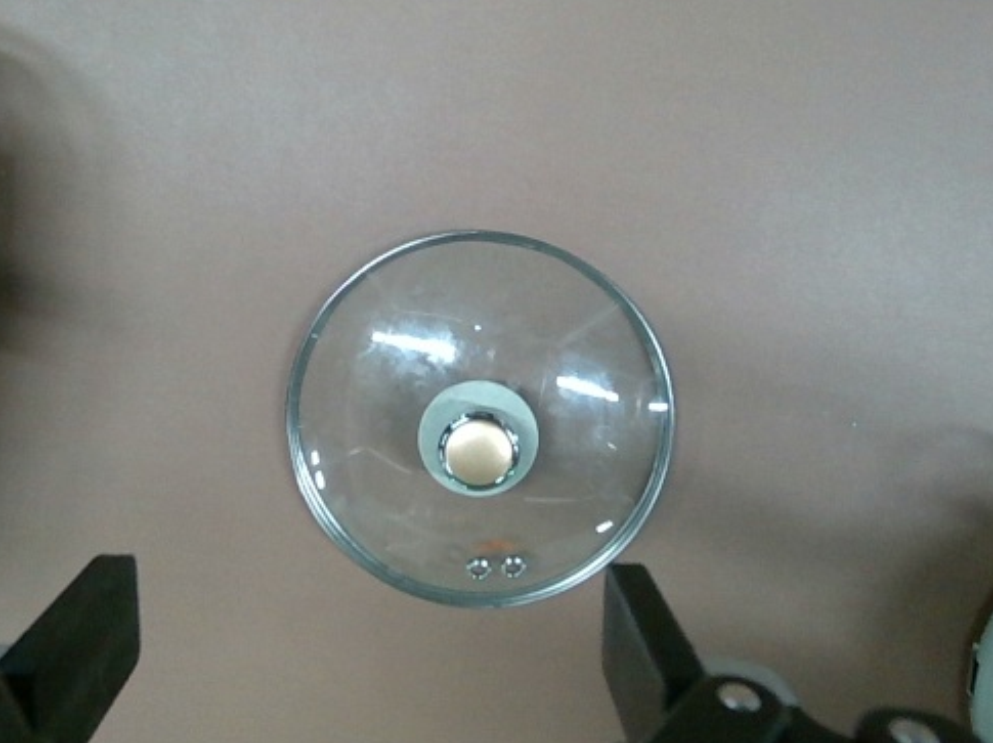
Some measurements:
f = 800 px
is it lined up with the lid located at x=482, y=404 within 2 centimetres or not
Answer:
No.
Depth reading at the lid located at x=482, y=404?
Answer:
Approximately 45.7 centimetres.
